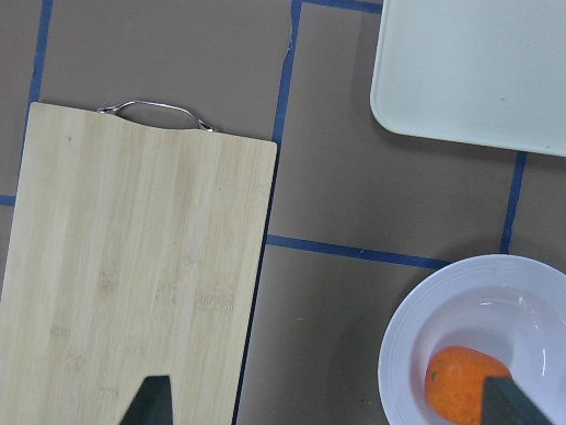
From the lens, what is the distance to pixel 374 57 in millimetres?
500

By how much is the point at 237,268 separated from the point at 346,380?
0.519ft

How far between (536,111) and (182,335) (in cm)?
41.0

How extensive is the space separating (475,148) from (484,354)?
198 millimetres

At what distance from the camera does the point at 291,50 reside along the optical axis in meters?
0.500

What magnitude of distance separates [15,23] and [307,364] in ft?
1.447

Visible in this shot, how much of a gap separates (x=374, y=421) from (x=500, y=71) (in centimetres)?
36.7

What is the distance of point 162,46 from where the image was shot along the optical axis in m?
0.497

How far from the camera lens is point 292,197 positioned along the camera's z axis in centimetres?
50.3

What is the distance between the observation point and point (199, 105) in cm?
49.9

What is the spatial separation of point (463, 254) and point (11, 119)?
18.34 inches

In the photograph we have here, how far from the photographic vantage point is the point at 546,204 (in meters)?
0.509

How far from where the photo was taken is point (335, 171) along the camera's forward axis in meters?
0.502

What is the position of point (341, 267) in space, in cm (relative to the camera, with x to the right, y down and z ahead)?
(5.8, 5.5, 50.5)

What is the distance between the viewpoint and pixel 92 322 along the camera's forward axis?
1.611 feet

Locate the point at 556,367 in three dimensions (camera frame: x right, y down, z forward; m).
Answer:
(0.267, 0.151, 0.497)

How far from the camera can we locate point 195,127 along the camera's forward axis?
1.633 ft

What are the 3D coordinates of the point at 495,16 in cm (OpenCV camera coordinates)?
(20.6, -18.9, 50.2)
